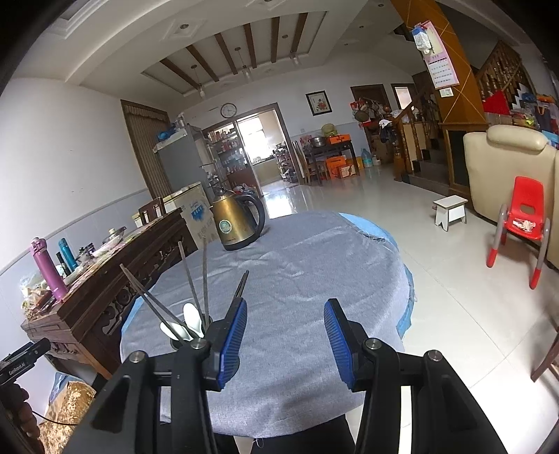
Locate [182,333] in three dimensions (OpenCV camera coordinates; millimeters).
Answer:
(-163, 142, 302)

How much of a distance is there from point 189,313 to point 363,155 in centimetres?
514.3

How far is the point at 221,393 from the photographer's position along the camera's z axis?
27.9 centimetres

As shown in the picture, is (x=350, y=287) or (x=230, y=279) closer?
(x=350, y=287)

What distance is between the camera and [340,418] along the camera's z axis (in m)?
0.22

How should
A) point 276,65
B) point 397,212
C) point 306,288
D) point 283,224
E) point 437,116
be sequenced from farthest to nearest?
point 276,65
point 437,116
point 397,212
point 283,224
point 306,288

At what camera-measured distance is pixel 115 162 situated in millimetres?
1776

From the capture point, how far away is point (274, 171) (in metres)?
5.08

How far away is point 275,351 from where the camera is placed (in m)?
0.34

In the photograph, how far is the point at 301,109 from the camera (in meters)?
4.20

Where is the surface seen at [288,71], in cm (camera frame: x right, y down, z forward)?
(11.0, -399.3, 369.7)

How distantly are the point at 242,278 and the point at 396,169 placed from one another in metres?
3.33

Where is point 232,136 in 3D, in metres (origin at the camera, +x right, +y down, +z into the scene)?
(-1.185, -2.573, 4.459)

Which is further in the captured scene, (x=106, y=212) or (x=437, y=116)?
(x=437, y=116)

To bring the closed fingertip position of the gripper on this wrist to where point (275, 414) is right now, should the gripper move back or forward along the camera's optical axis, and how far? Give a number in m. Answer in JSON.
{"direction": "forward", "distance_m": 0.099}

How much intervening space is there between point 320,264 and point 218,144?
4.88 m

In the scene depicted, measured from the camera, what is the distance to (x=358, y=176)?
393.6cm

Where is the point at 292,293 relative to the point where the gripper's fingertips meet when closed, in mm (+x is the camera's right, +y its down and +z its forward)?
(20, 68, 339)

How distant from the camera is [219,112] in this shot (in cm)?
409.9

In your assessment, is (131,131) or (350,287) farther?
(131,131)

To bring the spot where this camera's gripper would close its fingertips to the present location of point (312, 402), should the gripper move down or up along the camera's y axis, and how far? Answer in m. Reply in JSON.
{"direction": "down", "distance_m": 0.175}

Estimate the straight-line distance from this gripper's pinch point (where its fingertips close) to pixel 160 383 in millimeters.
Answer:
86

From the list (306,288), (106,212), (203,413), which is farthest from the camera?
(106,212)

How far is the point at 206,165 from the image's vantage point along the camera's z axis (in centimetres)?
317.3

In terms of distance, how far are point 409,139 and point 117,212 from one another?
155.71 inches

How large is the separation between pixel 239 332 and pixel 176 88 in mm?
4394

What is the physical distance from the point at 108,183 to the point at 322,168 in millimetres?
4032
